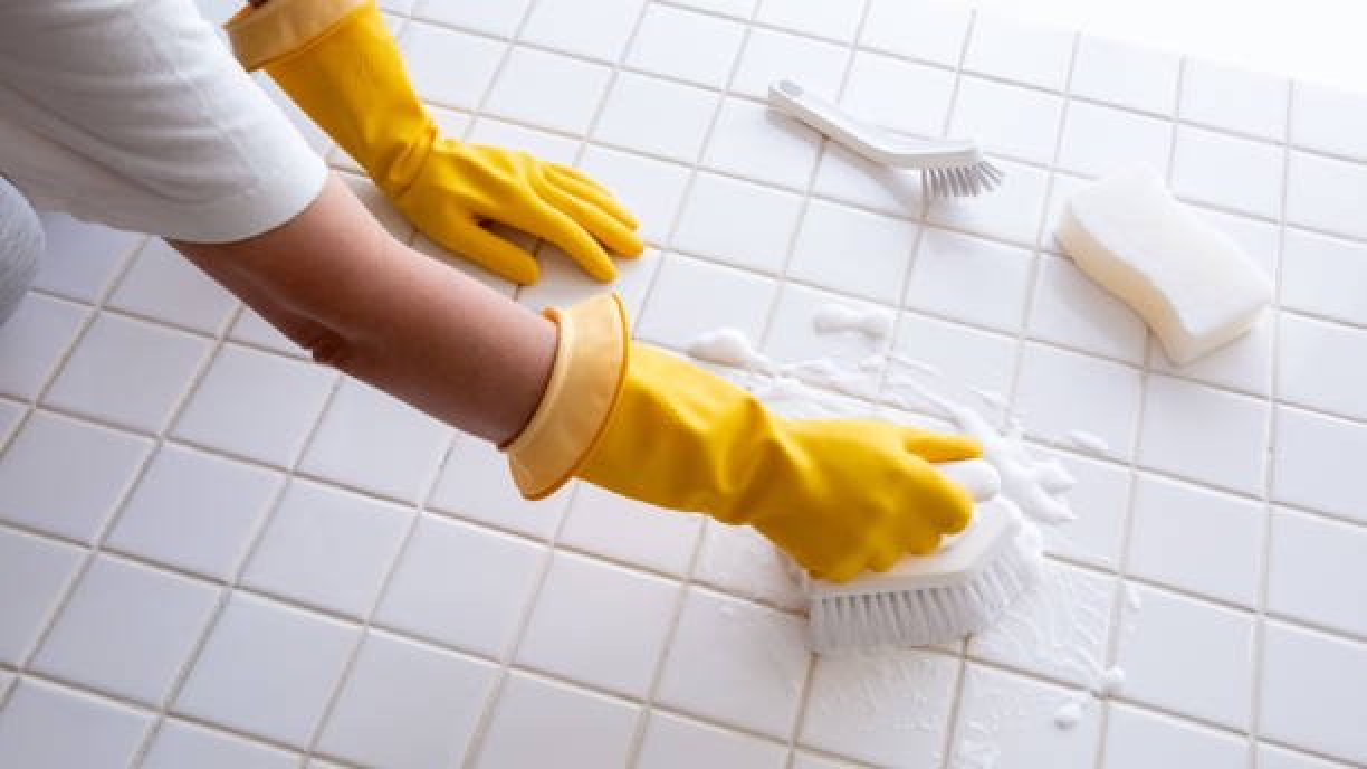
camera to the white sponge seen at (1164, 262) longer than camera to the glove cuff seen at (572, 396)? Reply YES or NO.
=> YES
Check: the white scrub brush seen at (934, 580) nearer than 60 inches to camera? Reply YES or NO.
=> YES
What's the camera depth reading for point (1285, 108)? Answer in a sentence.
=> That's 52.6 inches.
